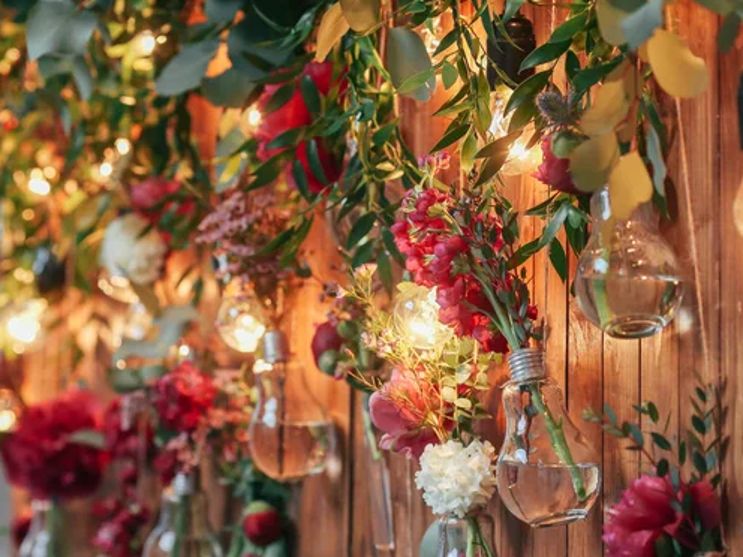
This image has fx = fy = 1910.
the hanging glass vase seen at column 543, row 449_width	0.08m
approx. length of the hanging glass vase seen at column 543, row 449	0.16m
